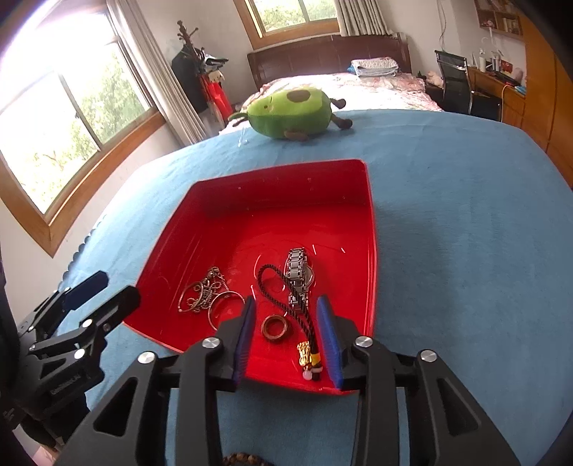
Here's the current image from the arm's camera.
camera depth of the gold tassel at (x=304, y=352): 0.18 m
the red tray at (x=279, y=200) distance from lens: 0.30 m
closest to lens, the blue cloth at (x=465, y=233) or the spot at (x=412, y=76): The blue cloth at (x=465, y=233)
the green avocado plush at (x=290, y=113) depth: 0.38 m
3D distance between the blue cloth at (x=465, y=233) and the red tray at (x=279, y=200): 0.25 m
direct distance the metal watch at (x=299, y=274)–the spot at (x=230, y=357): 0.15 m
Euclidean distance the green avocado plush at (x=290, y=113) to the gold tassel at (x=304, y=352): 0.41 m
